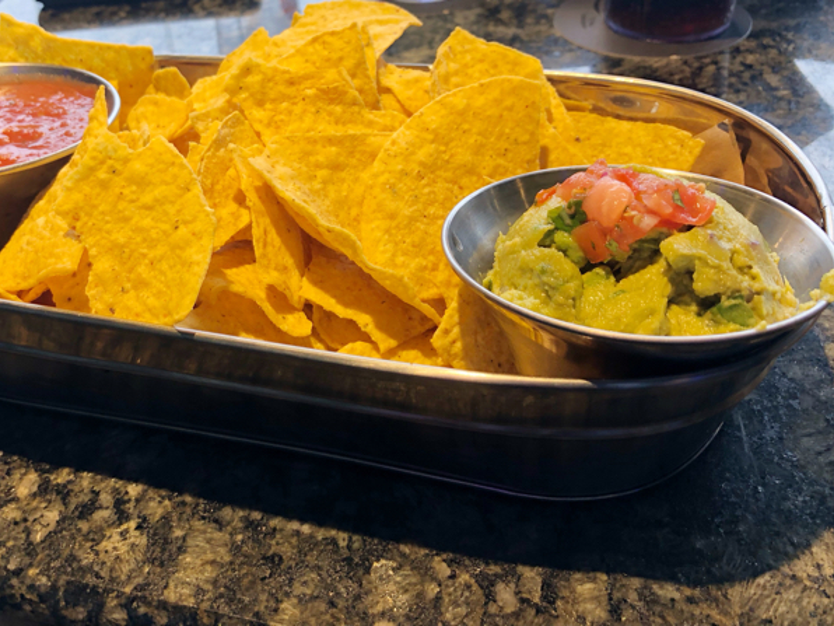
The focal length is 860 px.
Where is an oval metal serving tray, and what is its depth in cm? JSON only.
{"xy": [339, 387], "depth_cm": 21.1}
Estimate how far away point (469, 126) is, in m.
0.262
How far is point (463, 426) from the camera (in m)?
0.209
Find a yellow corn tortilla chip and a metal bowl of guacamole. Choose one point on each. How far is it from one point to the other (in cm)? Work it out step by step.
Yellow corn tortilla chip: at (136, 224), depth ≈ 24.8 cm
Metal bowl of guacamole: at (638, 270), depth ≈ 20.8 cm
Gap in the image plane ≈ 13.1 cm
Depth gap = 24.8 − 20.8 = 4.0 cm
Distance = √(gap in the image plane² + depth gap²) = √(13.1² + 4.0²) = 13.7 cm
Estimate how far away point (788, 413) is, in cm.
23.3
